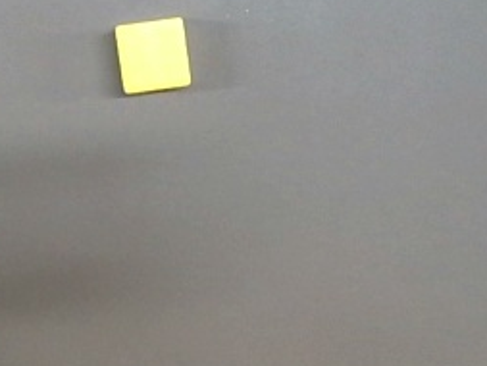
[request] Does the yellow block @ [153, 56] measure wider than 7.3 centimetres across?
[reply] nope
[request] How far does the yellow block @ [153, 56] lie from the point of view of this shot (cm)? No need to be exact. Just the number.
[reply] 54
